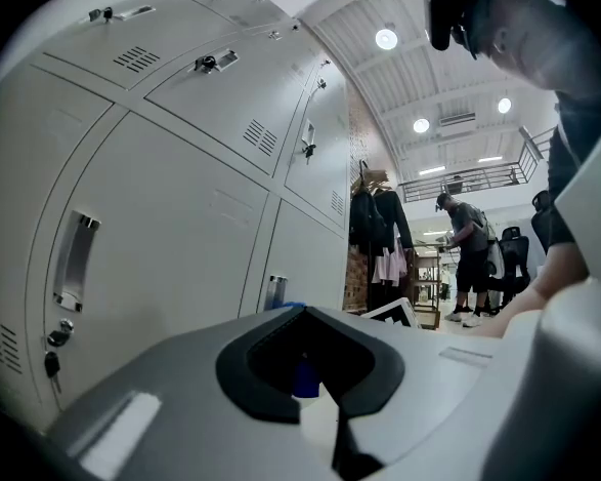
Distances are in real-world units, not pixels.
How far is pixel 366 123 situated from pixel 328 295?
409.8 cm

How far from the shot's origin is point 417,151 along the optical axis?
367.2cm

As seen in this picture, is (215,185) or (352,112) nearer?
(215,185)

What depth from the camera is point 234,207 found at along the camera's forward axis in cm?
22.6

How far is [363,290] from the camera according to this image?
1.64 metres

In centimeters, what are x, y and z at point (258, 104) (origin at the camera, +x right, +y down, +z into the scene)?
(-9.4, -29.8, 26.4)

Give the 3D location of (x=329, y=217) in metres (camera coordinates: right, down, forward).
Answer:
(0.079, -0.062, 0.420)

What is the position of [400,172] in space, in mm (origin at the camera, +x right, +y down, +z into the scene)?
(3367, -2249, 4357)

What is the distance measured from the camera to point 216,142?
7.98 inches

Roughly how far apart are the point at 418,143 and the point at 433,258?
4.14m

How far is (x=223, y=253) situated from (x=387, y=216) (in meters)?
1.52

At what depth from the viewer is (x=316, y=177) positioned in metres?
0.40

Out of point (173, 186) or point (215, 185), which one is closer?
point (173, 186)

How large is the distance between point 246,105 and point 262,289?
36.0cm

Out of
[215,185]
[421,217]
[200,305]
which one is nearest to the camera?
[200,305]

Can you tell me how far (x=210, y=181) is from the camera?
7.78 inches

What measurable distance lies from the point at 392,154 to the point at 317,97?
5.27 metres

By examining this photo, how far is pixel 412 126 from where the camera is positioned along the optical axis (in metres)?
3.26

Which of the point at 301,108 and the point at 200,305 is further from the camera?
the point at 301,108

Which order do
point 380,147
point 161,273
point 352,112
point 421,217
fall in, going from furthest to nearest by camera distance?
1. point 421,217
2. point 380,147
3. point 352,112
4. point 161,273

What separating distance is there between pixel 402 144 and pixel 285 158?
17.657 feet

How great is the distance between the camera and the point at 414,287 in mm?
1757

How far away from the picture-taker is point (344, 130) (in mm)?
604
